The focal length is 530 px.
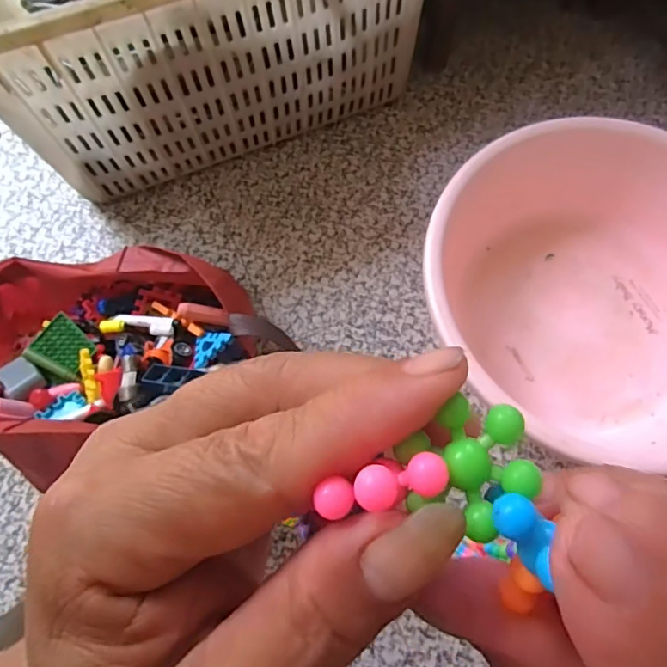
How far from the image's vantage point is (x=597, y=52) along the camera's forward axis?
3.302 feet

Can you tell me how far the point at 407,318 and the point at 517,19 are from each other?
687 millimetres

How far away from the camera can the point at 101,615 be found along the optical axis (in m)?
0.100

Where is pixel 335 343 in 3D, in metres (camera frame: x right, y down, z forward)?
(0.007, 0.012, 0.828)

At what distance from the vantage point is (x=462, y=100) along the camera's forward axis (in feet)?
3.200

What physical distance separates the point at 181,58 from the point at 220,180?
0.268 meters

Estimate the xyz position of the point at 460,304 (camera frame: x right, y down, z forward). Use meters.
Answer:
(0.203, -0.048, 0.823)

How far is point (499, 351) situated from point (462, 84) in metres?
0.544

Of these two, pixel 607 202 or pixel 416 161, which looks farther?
pixel 416 161

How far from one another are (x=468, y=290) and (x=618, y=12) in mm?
729

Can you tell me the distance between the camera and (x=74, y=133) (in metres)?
0.753

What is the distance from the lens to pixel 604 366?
30.97 inches

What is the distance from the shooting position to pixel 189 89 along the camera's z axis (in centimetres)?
73.4

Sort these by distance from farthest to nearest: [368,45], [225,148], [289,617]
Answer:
[225,148], [368,45], [289,617]

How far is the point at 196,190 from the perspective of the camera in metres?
0.938

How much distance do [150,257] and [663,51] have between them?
3.557ft

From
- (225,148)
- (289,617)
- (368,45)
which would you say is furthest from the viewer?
(225,148)

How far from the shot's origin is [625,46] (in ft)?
3.315

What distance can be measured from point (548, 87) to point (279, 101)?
537 mm

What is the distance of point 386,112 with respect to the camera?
0.972 meters

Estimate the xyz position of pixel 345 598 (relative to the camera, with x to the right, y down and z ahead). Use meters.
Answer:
(0.003, 0.046, 0.096)

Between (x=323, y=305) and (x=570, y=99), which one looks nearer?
(x=323, y=305)

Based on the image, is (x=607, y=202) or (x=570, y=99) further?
(x=570, y=99)
